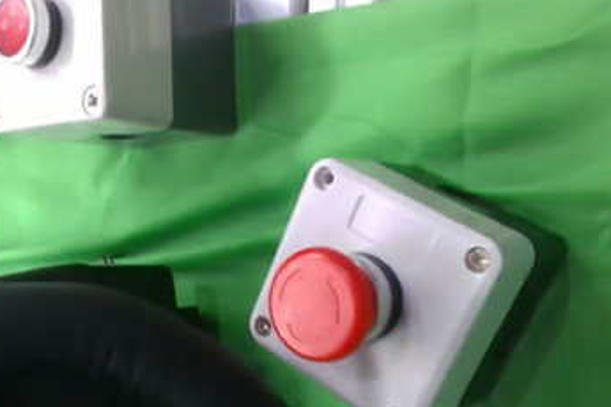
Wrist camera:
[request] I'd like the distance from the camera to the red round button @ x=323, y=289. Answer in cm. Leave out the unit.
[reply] 22.9
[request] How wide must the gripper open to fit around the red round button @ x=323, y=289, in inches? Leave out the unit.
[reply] 1.3
